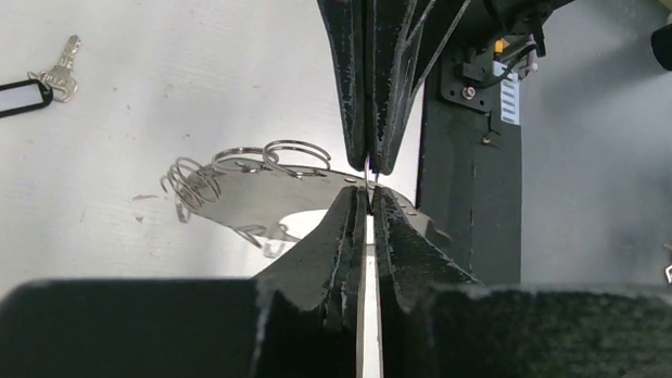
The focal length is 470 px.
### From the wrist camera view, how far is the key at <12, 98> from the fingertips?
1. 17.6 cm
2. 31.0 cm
2. 31.0 cm

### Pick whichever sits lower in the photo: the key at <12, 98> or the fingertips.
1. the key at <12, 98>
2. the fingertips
2. the fingertips

